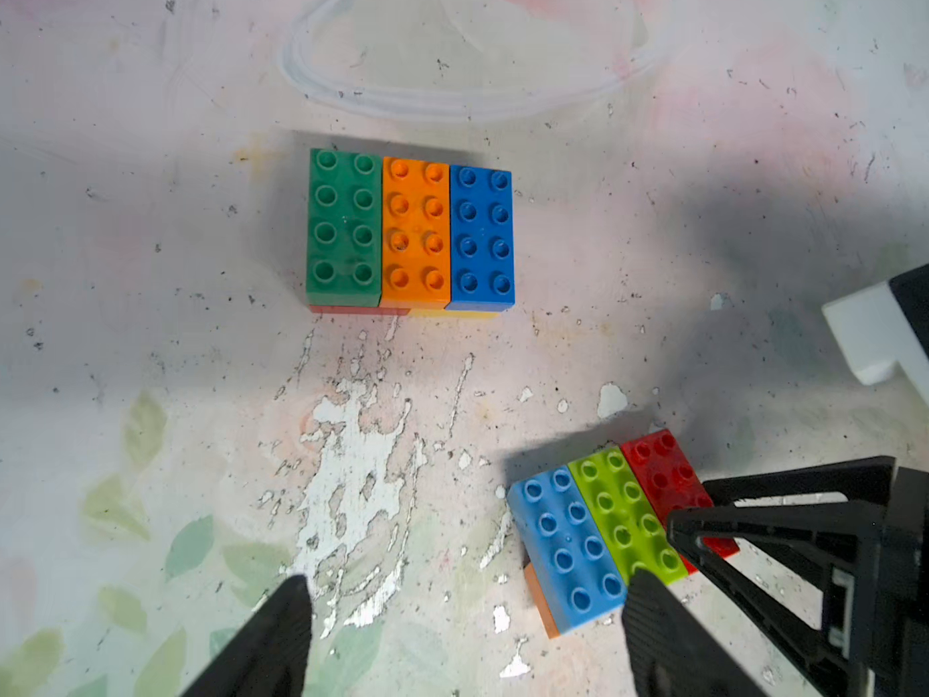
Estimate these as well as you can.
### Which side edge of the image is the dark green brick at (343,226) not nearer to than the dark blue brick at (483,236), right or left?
Right

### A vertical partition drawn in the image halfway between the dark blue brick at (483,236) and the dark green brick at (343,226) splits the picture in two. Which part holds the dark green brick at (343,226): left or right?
Left

